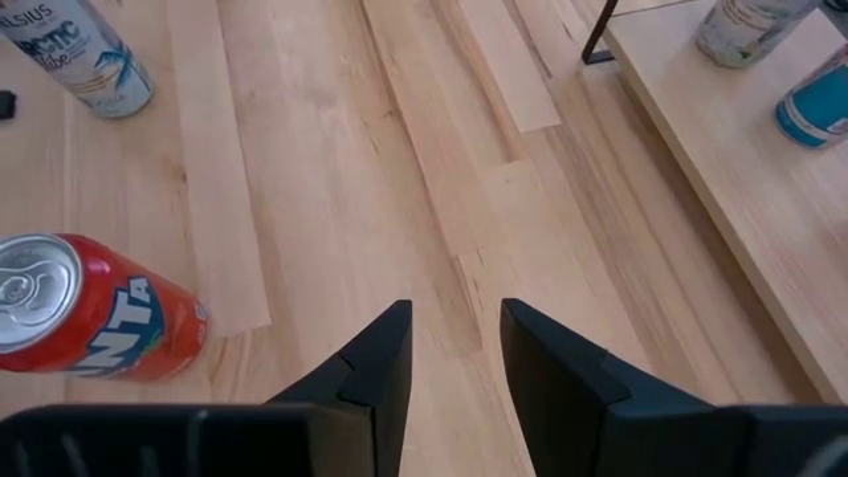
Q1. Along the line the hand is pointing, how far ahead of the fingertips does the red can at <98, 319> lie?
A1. 7.3 cm

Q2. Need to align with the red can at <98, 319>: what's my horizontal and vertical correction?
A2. 15.8 cm to the left, then 4.6 cm down

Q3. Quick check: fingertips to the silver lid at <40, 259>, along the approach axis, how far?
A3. 7.9 cm

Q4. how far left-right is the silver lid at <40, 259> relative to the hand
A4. 18.1 cm to the left

